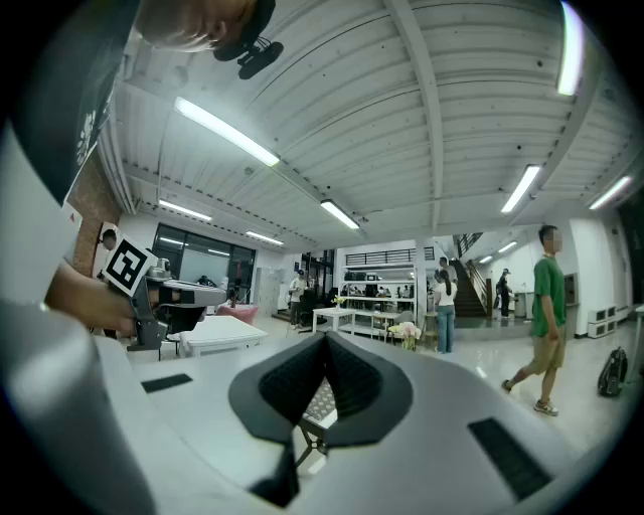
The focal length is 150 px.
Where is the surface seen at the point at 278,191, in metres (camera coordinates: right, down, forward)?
(-0.855, -1.210, 2.559)

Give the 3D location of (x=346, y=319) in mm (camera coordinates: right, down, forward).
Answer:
(638, 1837, 4360)

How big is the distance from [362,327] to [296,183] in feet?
11.722

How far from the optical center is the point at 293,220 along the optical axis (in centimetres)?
377.1

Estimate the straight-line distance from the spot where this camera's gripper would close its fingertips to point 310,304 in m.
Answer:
3.857

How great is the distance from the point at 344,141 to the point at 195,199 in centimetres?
302.7

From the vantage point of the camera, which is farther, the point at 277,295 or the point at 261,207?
the point at 277,295

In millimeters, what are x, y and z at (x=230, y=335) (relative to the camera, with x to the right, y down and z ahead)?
(-708, 580, 962)

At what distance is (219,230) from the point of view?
4478 millimetres

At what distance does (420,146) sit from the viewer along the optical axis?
1.426 meters

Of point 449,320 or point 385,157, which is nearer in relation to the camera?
point 385,157

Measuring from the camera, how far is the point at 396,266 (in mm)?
3393

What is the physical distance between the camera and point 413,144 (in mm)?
1425

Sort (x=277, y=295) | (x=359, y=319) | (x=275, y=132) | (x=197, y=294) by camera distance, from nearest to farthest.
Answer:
(x=197, y=294)
(x=275, y=132)
(x=359, y=319)
(x=277, y=295)

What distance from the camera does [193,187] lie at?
2.246 metres

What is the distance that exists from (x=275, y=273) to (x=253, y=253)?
3.826ft

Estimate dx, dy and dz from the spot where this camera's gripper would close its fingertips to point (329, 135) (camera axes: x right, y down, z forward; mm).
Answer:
(54, -1468, 1359)

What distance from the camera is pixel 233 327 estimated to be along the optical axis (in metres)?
1.159

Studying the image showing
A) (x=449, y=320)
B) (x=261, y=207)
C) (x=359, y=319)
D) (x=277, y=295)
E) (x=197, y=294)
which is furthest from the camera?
(x=277, y=295)

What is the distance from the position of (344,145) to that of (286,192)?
54.66 inches

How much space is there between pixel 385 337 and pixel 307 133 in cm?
355.6

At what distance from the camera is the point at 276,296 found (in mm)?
5647

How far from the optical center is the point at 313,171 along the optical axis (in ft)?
6.795

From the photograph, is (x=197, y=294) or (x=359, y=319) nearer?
(x=197, y=294)

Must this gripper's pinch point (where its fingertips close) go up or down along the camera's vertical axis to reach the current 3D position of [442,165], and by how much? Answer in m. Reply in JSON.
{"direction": "up", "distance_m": 1.197}

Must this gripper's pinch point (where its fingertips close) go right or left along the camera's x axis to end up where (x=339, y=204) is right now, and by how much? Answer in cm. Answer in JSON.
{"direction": "right", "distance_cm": 29.3}

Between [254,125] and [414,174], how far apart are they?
2.228 meters
